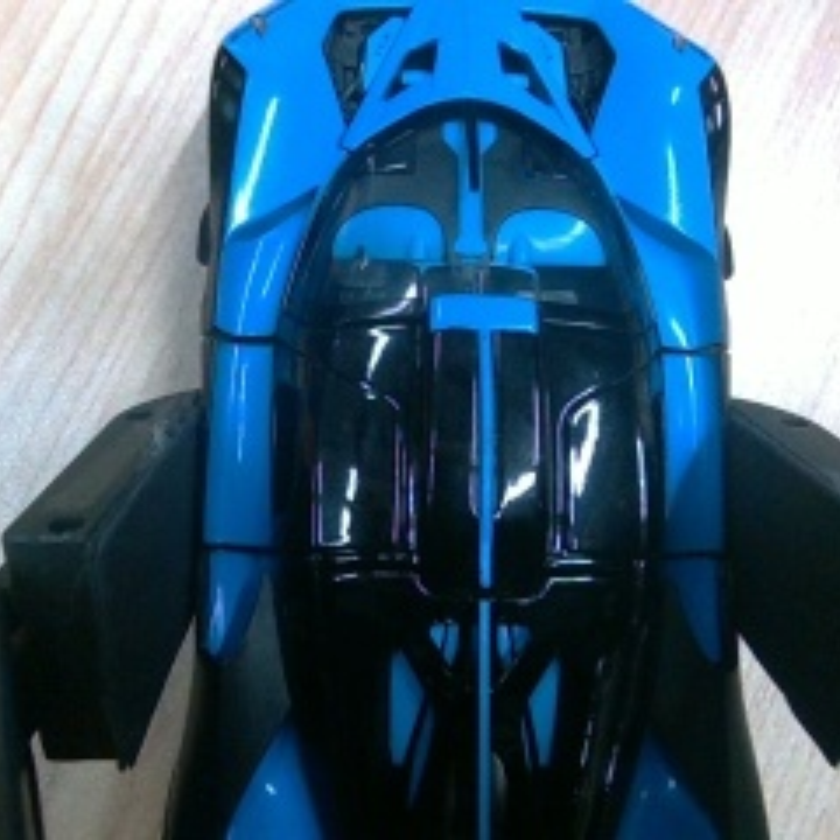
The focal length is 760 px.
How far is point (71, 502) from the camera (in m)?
0.07
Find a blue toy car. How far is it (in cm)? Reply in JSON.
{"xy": [470, 684], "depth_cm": 7.5}
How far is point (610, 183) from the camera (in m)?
0.09
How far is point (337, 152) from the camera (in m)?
0.09
